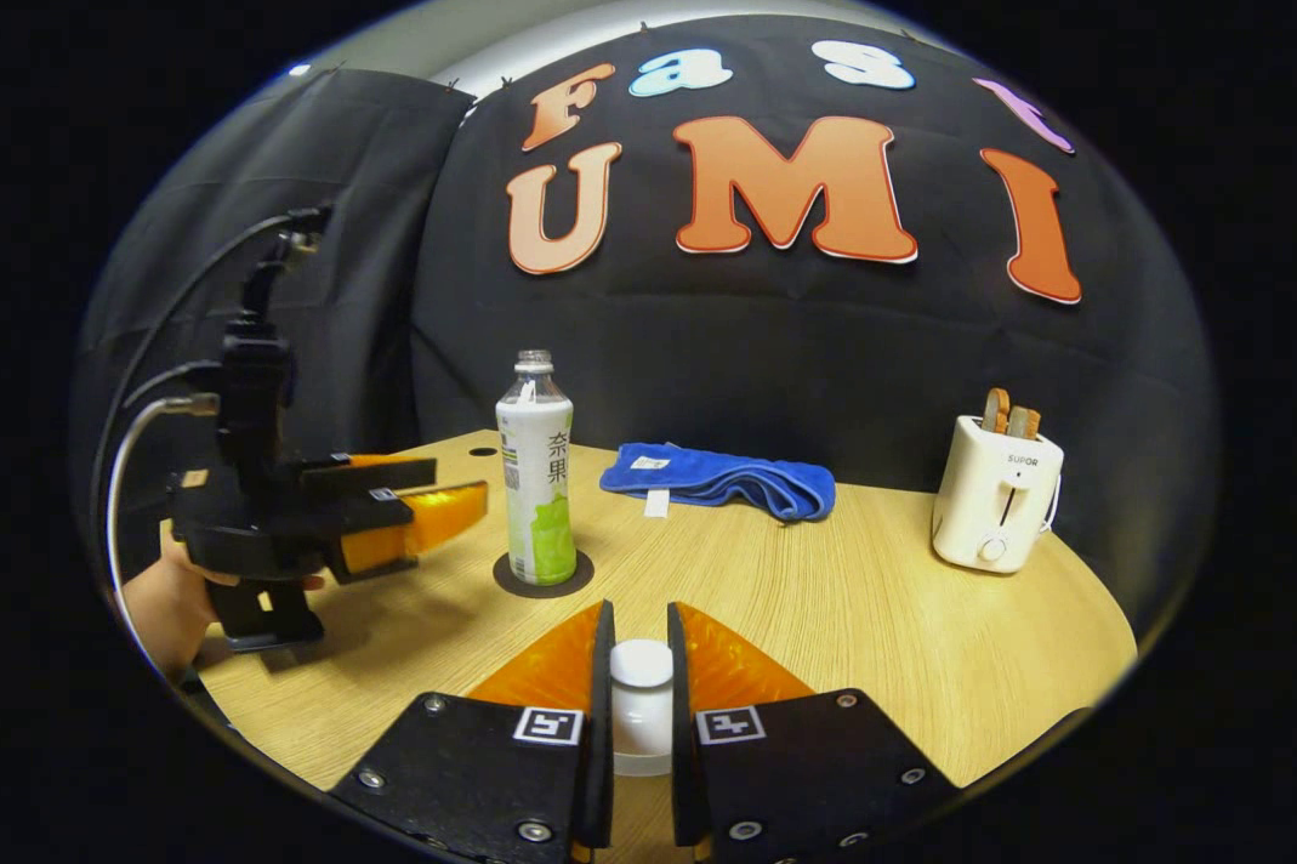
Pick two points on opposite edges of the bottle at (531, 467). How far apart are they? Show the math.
Real size ≈ 4.8 cm
Edges: (503, 468), (566, 467)
Apparent size = √((566 − 503)² + (468 − 467)²) = 63 px
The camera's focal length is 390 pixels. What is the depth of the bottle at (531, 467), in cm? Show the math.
Depth = focal length × real size / apparent size = 390 × 4.8 / 63 = 29.7 cm
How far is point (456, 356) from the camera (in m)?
0.812
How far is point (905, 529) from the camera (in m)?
0.370
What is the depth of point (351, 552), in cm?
15.1
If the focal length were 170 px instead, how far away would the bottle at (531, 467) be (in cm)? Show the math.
Depth = focal length × real size / apparent size = 170 × 4.8 / 63 = 13.0 cm
